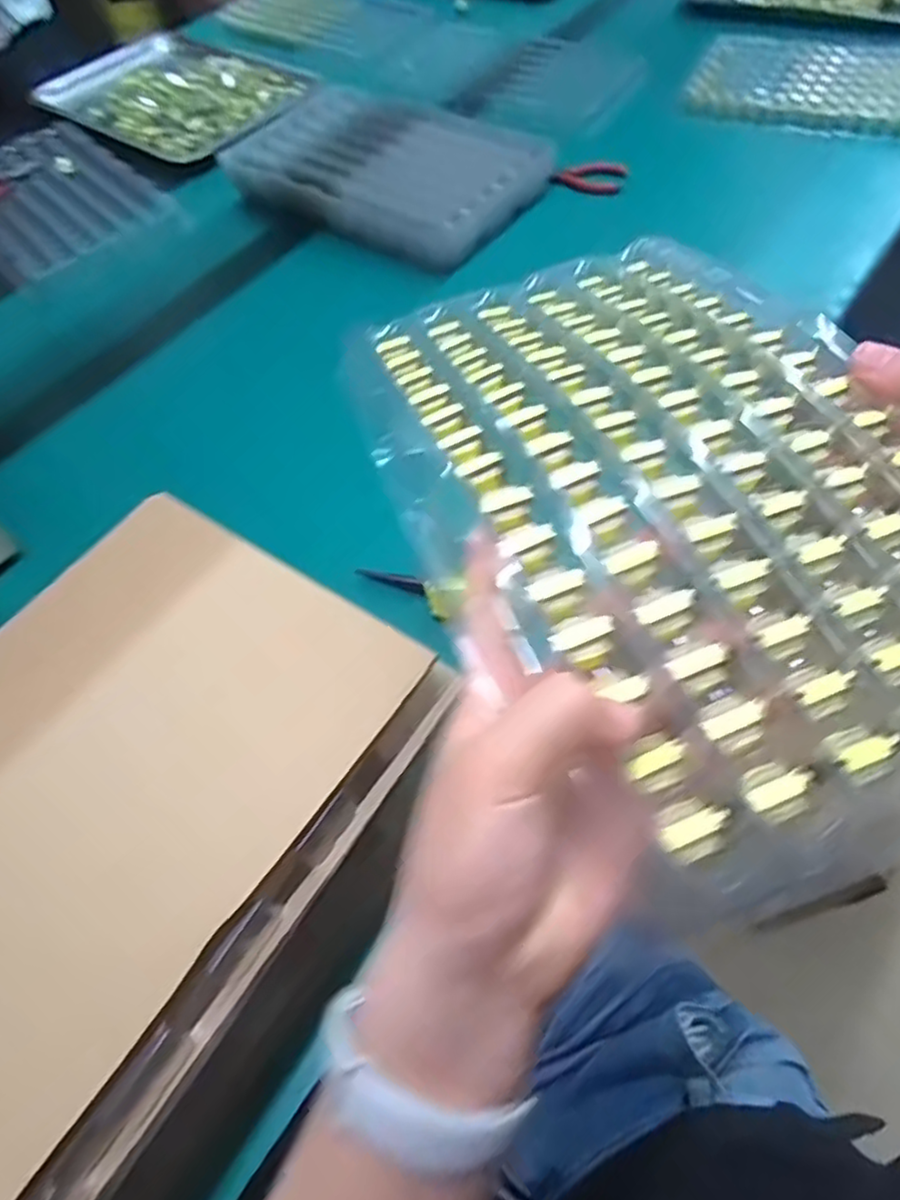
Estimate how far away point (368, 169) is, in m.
0.802
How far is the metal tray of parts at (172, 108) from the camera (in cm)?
98.2
